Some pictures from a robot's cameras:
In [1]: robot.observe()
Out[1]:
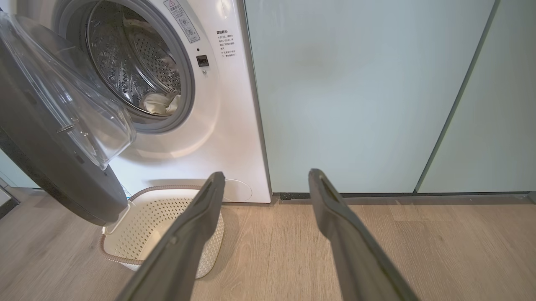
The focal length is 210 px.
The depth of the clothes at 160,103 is 24.1 in.
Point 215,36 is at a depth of 14.5 in.
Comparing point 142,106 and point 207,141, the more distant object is point 142,106.
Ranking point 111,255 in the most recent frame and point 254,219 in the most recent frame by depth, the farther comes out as point 254,219 in the most recent frame.
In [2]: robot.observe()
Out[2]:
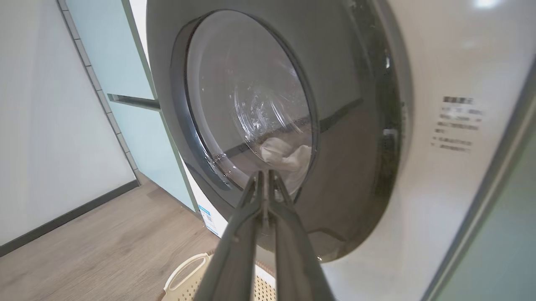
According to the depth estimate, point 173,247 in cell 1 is 2.7 in from the camera.
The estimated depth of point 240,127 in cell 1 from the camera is 19.2 in.
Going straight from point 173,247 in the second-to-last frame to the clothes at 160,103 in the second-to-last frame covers 25.2 in.
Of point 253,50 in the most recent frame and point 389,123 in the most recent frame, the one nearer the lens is point 389,123 in the most recent frame.
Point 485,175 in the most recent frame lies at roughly 6.7 in from the camera.
